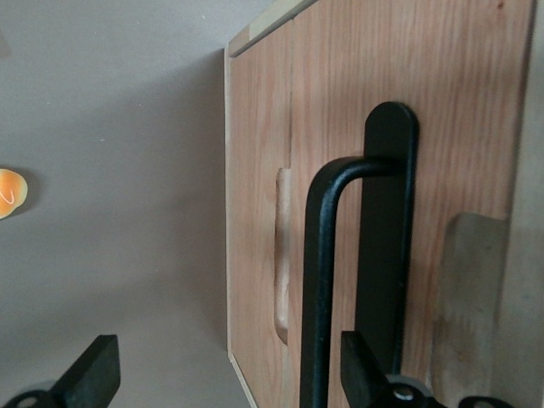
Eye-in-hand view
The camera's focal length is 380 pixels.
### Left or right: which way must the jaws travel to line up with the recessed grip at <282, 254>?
right

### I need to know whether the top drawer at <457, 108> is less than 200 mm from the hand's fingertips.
yes

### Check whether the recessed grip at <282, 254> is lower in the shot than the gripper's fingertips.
no

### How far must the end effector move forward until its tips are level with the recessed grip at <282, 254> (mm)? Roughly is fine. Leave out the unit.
98

